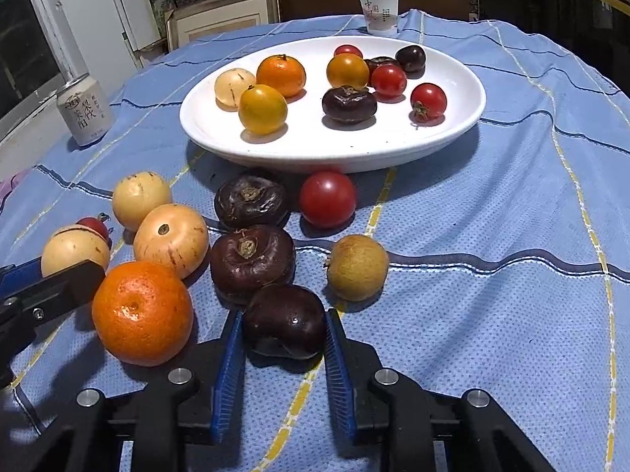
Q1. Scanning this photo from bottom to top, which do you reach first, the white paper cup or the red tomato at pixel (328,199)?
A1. the red tomato

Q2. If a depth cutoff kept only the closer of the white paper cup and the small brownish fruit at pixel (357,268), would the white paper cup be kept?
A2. no

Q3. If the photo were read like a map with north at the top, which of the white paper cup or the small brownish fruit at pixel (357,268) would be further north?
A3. the white paper cup

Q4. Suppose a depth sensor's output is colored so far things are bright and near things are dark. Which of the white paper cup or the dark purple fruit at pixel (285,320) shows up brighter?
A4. the white paper cup

